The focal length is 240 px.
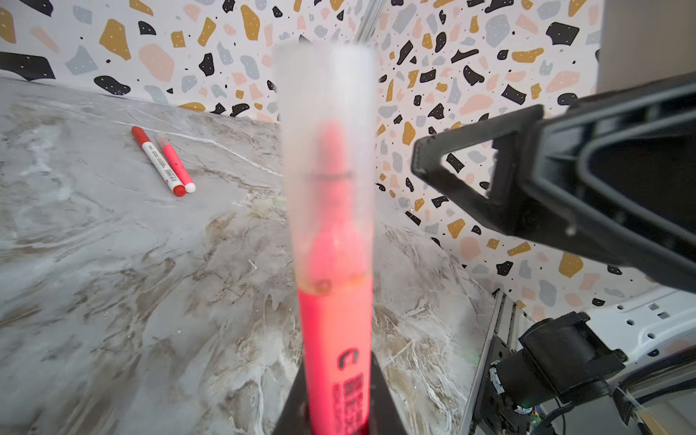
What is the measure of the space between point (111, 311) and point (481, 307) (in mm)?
609

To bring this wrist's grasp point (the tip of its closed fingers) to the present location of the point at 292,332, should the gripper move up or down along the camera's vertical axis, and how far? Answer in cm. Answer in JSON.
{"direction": "down", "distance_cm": 6.3}

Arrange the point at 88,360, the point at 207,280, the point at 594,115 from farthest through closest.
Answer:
1. the point at 207,280
2. the point at 88,360
3. the point at 594,115

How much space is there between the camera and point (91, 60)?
0.417 m

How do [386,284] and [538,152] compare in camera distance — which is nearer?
[538,152]

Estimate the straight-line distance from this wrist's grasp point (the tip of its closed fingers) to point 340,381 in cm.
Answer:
4.4

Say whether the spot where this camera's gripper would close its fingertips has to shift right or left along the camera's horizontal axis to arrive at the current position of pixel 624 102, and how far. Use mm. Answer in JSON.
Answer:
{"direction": "right", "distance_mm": 73}

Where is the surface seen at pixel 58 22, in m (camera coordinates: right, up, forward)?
(-0.430, 0.292, 0.371)

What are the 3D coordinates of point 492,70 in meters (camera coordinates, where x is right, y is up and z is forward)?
(0.357, 0.356, 0.591)

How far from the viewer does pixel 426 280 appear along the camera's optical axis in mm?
510

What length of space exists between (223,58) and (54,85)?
284 millimetres

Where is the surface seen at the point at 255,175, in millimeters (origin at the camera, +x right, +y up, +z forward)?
(-170, 94, 470)

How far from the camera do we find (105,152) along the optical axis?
1.105 ft

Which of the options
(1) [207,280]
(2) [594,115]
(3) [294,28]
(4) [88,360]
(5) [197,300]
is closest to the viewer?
(2) [594,115]

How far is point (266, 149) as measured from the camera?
1.857ft

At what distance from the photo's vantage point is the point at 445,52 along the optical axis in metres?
0.641

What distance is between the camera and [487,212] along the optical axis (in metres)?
0.138

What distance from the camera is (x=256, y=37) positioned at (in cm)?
56.6

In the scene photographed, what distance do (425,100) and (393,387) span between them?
2.191 feet

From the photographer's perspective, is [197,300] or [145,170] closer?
[197,300]

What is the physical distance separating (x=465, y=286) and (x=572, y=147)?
1.893 ft

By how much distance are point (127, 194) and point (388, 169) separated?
0.647 meters

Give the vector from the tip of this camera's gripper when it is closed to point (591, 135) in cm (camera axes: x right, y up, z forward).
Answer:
(6.6, 7.4, -2.9)

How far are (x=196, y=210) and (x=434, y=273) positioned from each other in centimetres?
46.9

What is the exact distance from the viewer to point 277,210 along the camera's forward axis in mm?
429

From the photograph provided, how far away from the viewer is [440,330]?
418 millimetres

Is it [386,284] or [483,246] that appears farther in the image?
[483,246]
